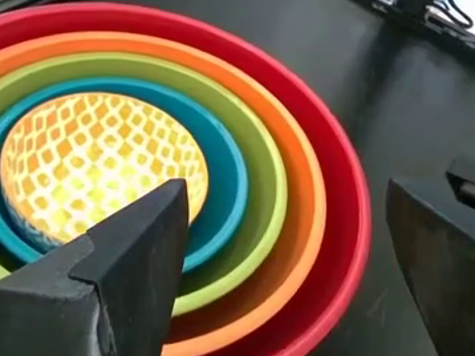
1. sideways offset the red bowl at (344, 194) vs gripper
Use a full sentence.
The left/right gap between the gripper fingers and the red bowl at (344, 194) measures 2 in to the right.
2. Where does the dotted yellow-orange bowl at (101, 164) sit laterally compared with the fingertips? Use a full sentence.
Centering the tool tip on the dotted yellow-orange bowl at (101, 164) calls for a sideways translation of 4 in to the left.
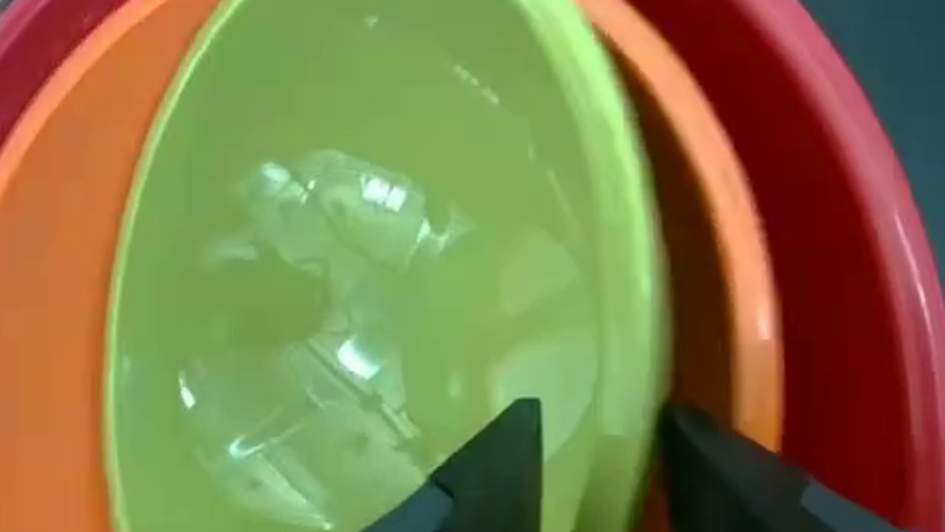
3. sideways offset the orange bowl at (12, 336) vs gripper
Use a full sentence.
The left/right gap between the gripper fingers and the orange bowl at (12, 336) measures 6 in to the left.
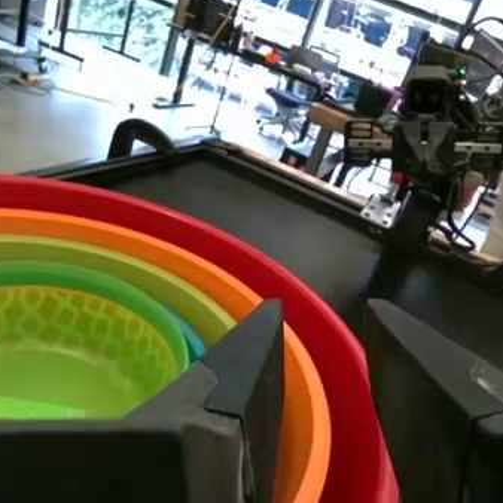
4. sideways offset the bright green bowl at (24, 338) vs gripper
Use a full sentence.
The left/right gap between the gripper fingers and the bright green bowl at (24, 338) measures 5 in to the left.
